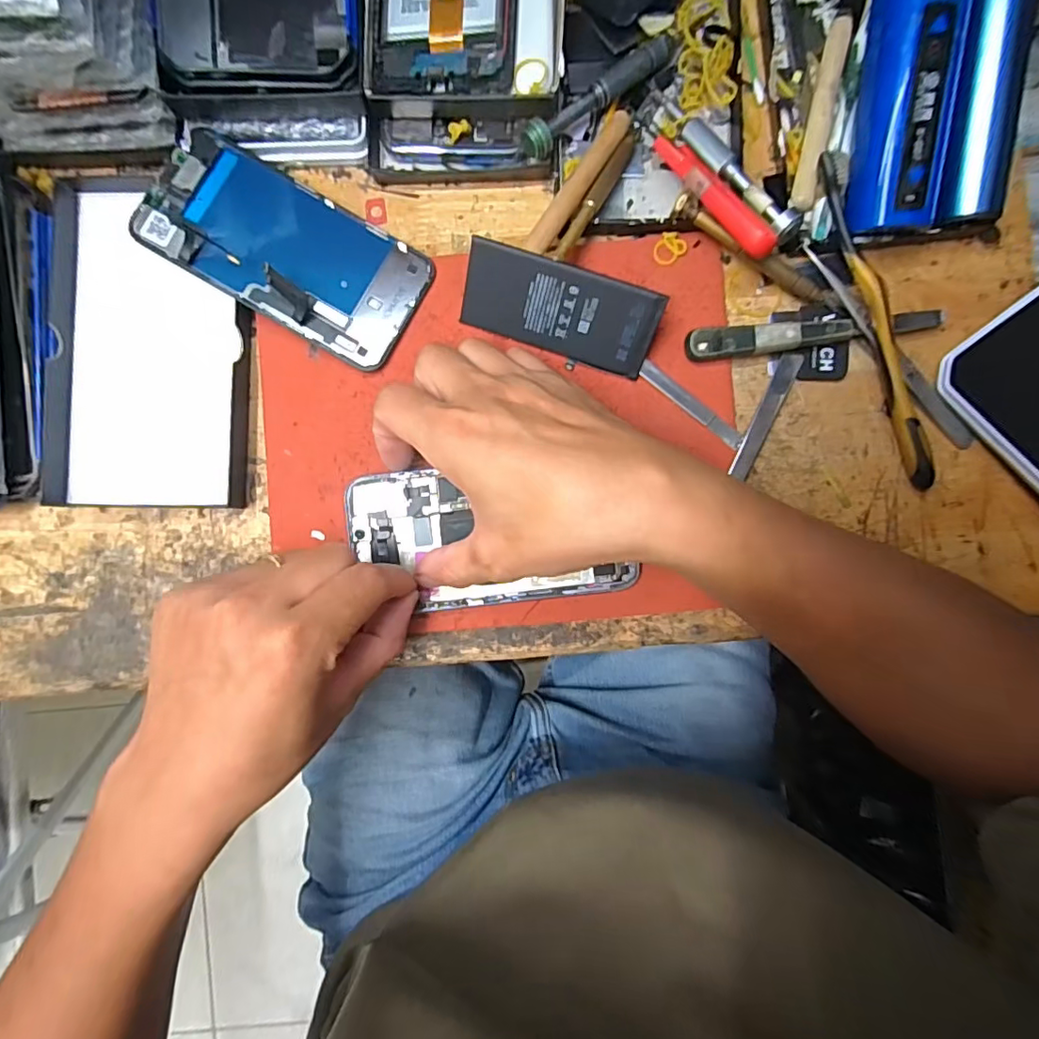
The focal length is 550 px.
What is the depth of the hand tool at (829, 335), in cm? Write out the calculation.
Edges: (685, 347), (943, 323)
Actual size parallel to the image plane: about 13.6 cm
Size in the image = sqrt((943 - 685)^2 + (347 - 323)^2) = 259 px
Depth = focal length * actual size / size in the image = 550 * 13.6 / 259 = 28.9 cm
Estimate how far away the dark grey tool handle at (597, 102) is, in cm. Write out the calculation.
Edges: (523, 151), (673, 38)
Actual size parallel to the image plane: about 9.7 cm
Size in the image = sqrt((673 - 523)^2 + (151 - 38)^2) = 188 px
Depth = focal length * actual size / size in the image = 550 * 9.7 / 188 = 28.4 cm
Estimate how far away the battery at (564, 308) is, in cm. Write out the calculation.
Edges: (465, 278), (653, 340)
Actual size parallel to the image plane: about 10.1 cm
Size in the image = sqrt((653 - 465)^2 + (340 - 278)^2) = 198 px
Depth = focal length * actual size / size in the image = 550 * 10.1 / 198 = 28.1 cm
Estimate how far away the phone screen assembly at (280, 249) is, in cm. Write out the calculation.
Edges: (160, 177), (409, 322)
Actual size parallel to the image plane: about 15.0 cm
Size in the image = sqrt((409 - 160)^2 + (322 - 177)^2) = 288 px
Depth = focal length * actual size / size in the image = 550 * 15.0 / 288 = 28.6 cm
